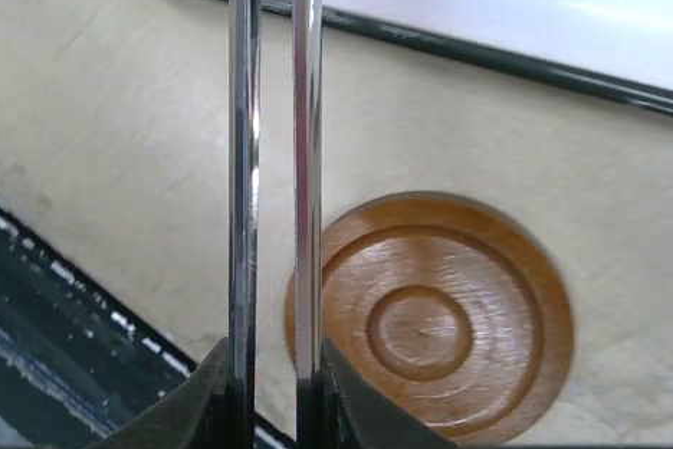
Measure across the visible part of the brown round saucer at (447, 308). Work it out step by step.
Actual size ≈ 10.4 cm
Edges: (351, 211), (547, 408)
Size in pixels = sqrt((547 - 351)^2 + (408 - 211)^2) = 278 px
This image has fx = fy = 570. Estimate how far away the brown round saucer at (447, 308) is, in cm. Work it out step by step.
Distance = focal length * actual size / size in pixels = 570 * 10.4 / 278 = 21.3 cm
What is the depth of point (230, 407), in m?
0.106
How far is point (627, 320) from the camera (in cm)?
20.2
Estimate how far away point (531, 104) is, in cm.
18.7
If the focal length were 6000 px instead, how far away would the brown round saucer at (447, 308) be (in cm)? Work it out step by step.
Distance = focal length * actual size / size in pixels = 6000 * 10.4 / 278 = 224.5 cm
